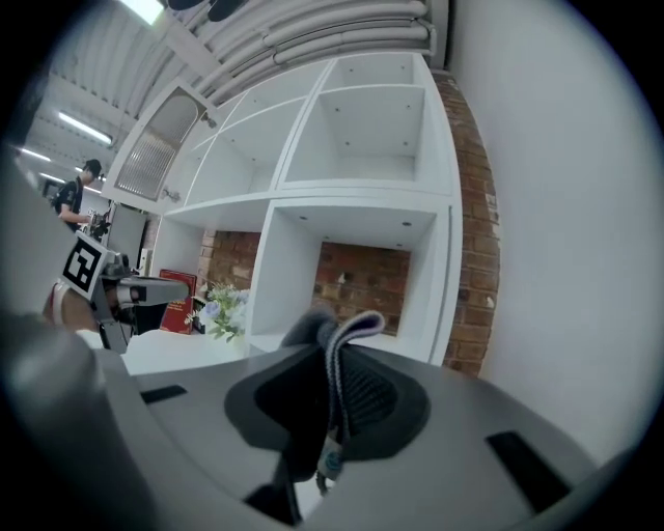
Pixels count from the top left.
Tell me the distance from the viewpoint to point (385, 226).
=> 10.0 in.
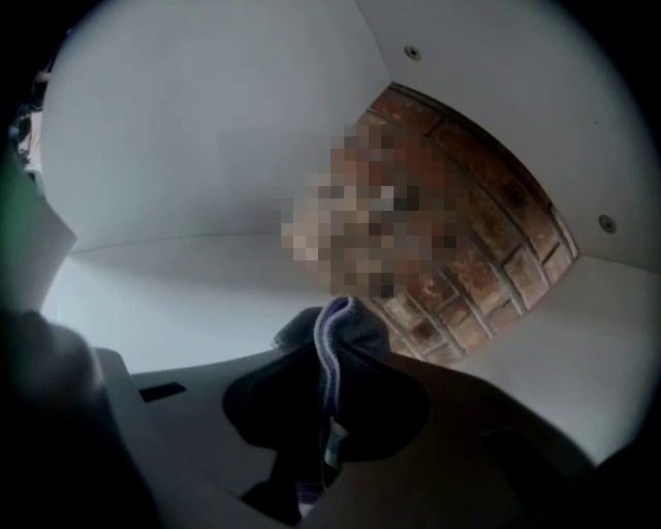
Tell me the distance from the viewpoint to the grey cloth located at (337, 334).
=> 4.1 in.
